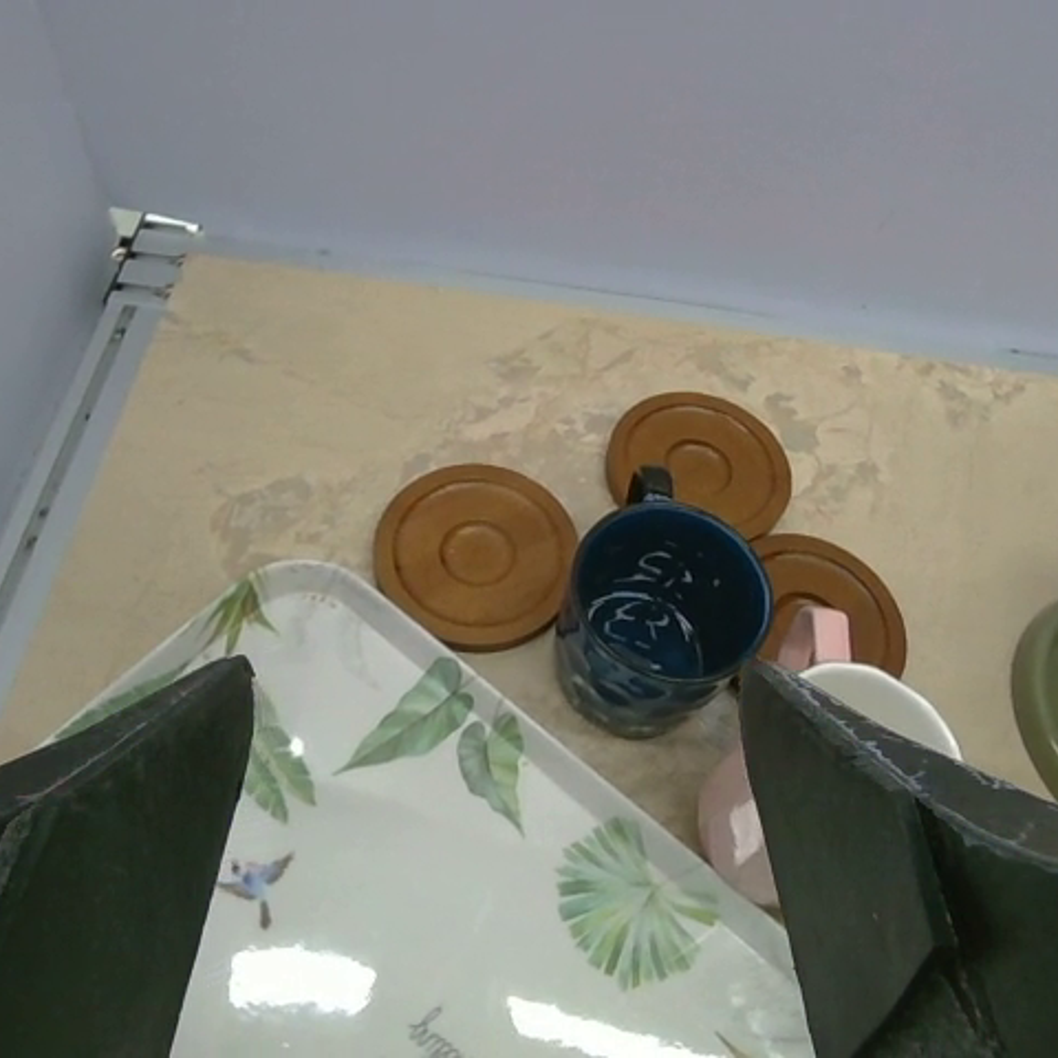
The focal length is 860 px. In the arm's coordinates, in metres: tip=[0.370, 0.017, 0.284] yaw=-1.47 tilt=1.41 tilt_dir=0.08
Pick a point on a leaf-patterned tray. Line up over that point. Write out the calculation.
Leaf-patterned tray: pixel (441, 891)
Going straight down, the gripper lands at: (450, 919)
Offset right in the picture ~ -0.004 m
Offset up in the picture ~ 0.011 m
Picture right, in the arm's axes = (cos(yaw), sin(yaw)) = (cos(-1.47), sin(-1.47)) = (0.101, -0.995)
Picture up, in the arm's axes = (-sin(yaw), cos(yaw)) = (0.995, 0.101)
Move = offset right * picture right + offset up * picture up = -0.004 * (0.101, -0.995) + 0.011 * (0.995, 0.101) = (0.011, 0.005) m
New position = tip + move = (0.370, 0.017) + (0.011, 0.005) = (0.381, 0.022) m
Length of the move = sqrt(0.011**2 + 0.005**2) = 0.012 m
Lined up before moving (within 0.02 m)? 0.012 < 0.02, so yes
